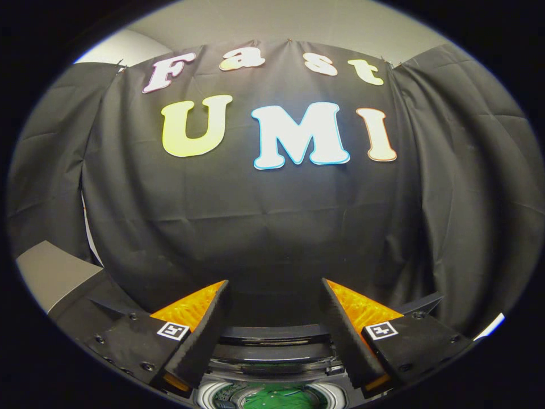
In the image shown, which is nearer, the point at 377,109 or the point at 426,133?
the point at 426,133

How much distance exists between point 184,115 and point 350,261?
1004mm

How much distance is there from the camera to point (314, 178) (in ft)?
2.19

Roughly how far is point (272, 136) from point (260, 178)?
0.19 meters

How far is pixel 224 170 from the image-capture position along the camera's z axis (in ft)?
2.21

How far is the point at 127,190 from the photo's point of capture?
0.64 meters

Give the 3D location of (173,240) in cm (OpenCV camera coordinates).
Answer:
(-41.0, 16.2, 67.7)

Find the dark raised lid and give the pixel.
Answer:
(275, 341)

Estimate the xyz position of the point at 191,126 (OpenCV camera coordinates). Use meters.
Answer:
(-0.344, -0.379, 0.666)

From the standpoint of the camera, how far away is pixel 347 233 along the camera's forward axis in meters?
0.68

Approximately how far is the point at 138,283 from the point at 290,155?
3.188 feet

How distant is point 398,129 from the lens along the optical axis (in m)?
0.65

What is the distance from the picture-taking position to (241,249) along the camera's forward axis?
2.236 feet

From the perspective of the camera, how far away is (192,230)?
2.226 feet

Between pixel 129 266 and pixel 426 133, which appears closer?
pixel 426 133

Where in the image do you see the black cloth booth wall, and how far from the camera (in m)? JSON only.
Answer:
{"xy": [275, 227], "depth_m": 0.677}

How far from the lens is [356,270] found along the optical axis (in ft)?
2.27

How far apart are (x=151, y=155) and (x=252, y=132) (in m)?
0.45
